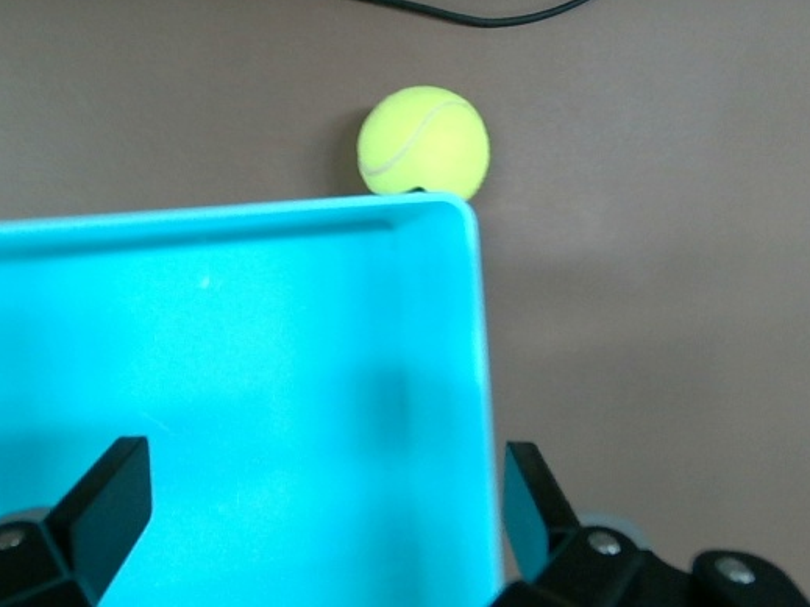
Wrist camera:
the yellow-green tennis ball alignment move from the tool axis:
Right by 37 millimetres, up by 90 millimetres
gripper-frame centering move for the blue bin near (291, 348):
Left by 32 millimetres, down by 22 millimetres
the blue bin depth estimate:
331 millimetres
